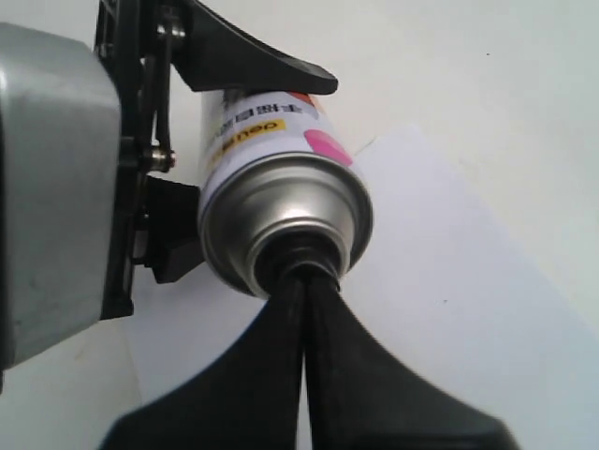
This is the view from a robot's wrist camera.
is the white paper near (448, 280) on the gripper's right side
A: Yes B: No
A
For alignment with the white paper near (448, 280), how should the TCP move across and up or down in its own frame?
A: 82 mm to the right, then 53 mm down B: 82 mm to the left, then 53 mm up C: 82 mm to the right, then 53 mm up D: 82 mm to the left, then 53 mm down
A
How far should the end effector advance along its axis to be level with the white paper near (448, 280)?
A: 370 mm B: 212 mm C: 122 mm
C
